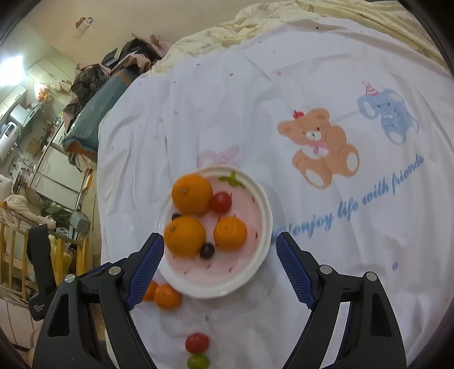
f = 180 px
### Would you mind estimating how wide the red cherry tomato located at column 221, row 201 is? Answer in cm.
3.0 centimetres

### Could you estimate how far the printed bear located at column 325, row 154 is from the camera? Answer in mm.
210 millimetres

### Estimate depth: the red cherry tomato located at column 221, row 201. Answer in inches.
9.6 inches

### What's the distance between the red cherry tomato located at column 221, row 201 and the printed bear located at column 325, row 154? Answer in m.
0.164 metres

